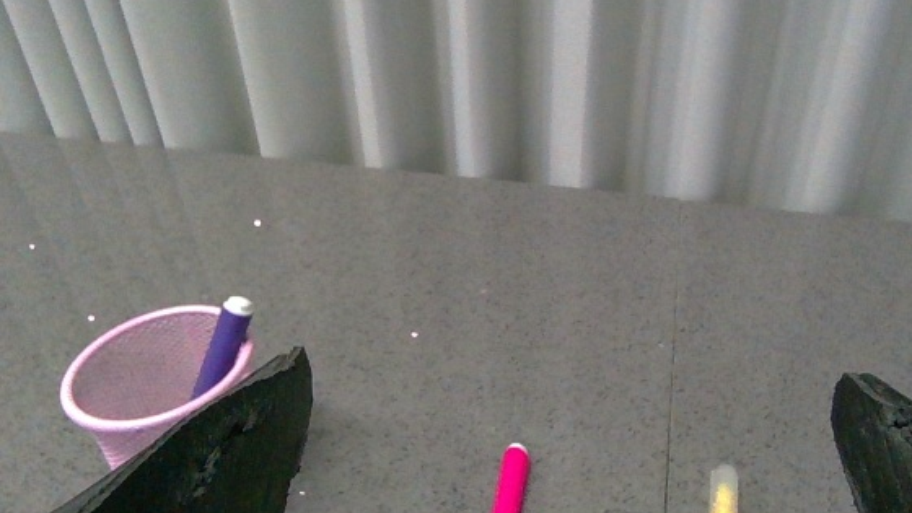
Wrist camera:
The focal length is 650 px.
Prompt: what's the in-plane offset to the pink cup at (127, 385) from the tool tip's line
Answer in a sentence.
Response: Move the gripper 0.219 meters left and 0.170 meters down.

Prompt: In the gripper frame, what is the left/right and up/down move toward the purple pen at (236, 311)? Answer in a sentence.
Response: The sideways and vertical offset from the gripper's axis to the purple pen at (236, 311) is 0.149 meters left and 0.121 meters down.

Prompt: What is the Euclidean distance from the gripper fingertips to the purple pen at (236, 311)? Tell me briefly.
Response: Close to 0.264 meters.

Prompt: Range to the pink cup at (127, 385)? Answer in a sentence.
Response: The camera is 0.344 meters from the pink cup at (127, 385).

